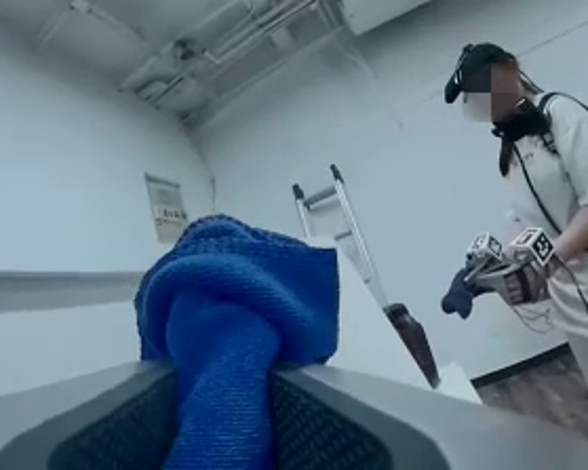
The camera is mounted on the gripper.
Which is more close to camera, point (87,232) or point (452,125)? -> Point (87,232).
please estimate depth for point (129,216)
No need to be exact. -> Approx. 1.9m.
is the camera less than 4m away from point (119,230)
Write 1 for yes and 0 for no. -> 1
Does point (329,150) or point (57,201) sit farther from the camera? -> Point (329,150).
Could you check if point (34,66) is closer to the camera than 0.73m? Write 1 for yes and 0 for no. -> 0
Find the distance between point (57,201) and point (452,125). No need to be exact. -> Approx. 2.8m.
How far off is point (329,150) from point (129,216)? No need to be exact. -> Approx. 1.7m.
